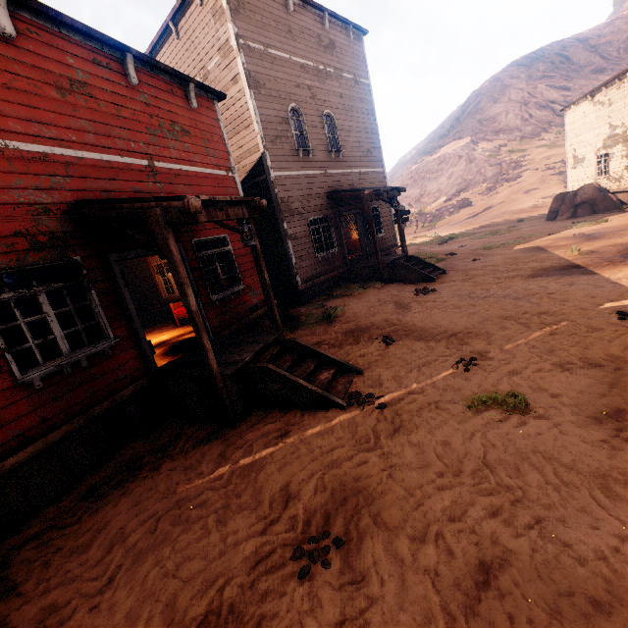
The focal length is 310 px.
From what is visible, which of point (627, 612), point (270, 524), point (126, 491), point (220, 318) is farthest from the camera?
point (220, 318)

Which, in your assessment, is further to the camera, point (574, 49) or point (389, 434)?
point (574, 49)

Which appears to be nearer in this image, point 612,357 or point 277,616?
point 277,616

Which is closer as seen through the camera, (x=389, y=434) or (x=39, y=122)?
(x=389, y=434)

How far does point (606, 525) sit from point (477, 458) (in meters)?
1.08

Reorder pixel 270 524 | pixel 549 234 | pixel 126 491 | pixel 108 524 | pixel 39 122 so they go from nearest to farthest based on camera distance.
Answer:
pixel 270 524
pixel 108 524
pixel 126 491
pixel 39 122
pixel 549 234

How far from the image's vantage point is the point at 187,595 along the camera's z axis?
9.11 ft

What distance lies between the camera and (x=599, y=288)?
23.9 ft

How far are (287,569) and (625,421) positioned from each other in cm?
386

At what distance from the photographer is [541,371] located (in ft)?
15.4

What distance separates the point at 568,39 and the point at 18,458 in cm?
9377

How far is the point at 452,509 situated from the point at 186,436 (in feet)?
13.8

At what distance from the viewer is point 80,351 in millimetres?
4945

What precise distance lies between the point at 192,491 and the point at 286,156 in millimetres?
10821

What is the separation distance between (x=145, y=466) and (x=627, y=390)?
6672 millimetres

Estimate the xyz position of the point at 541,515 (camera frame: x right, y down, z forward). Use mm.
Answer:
(1963, 1742, 2713)

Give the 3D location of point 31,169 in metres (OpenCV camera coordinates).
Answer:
(-4.20, -2.15, 4.67)

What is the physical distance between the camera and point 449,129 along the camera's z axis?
198ft

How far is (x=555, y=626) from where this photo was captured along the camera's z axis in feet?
6.63

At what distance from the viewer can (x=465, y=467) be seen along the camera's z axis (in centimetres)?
336

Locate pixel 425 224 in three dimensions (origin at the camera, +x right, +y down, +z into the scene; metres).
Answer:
(15.40, -12.41, 43.41)

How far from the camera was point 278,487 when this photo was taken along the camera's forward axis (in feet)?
12.3

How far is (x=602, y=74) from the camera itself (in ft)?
178
